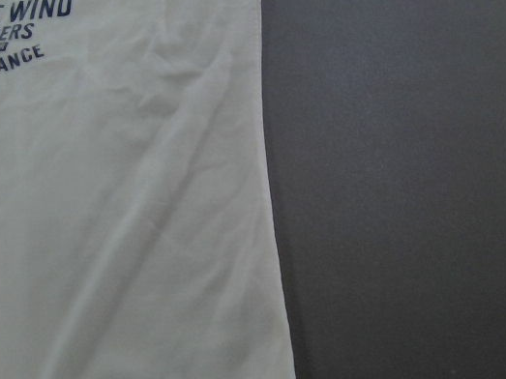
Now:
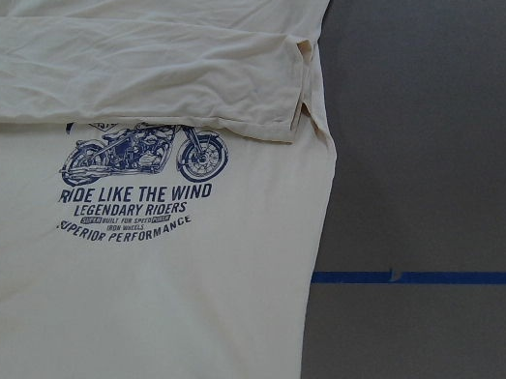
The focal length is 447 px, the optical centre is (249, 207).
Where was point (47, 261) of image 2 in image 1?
out of view
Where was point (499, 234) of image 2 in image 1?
out of view
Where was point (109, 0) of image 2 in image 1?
out of view
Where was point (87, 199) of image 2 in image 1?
out of view
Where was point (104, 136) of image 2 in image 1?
out of view
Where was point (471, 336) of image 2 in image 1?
out of view
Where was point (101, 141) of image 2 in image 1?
out of view
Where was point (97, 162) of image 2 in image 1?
out of view
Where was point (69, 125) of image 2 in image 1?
out of view
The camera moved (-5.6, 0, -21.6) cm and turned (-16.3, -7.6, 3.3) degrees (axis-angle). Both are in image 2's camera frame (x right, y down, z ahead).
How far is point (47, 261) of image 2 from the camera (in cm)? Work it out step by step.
In image 1: out of view, so can't triangulate
Depth by eye: about 44.6 cm
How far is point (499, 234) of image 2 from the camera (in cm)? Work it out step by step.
In image 1: out of view, so can't triangulate
Depth by eye: about 37.3 cm
